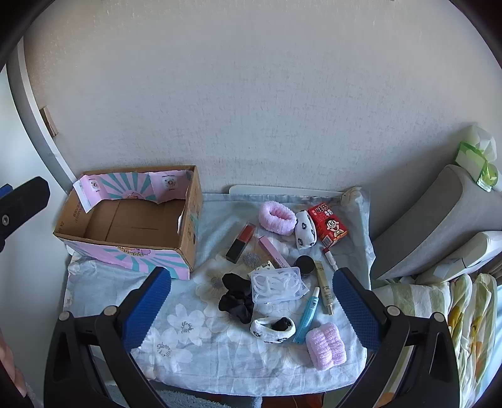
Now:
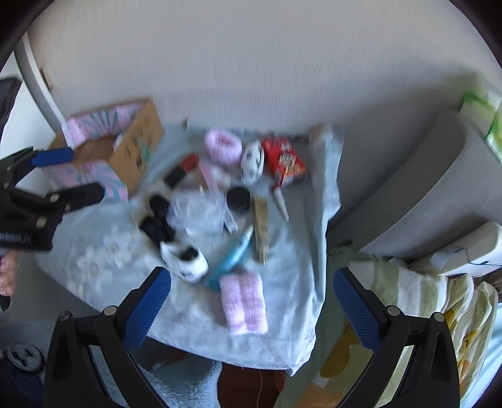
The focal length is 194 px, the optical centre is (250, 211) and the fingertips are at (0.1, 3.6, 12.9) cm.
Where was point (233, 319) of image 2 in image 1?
[326, 360]
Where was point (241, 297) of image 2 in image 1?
[327, 343]
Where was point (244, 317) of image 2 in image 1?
[332, 356]
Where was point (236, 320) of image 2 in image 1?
[327, 360]
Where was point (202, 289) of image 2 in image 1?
[290, 346]
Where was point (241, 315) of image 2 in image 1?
[330, 355]
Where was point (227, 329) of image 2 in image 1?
[316, 369]
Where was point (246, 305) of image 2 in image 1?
[332, 348]
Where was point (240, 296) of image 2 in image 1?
[327, 343]
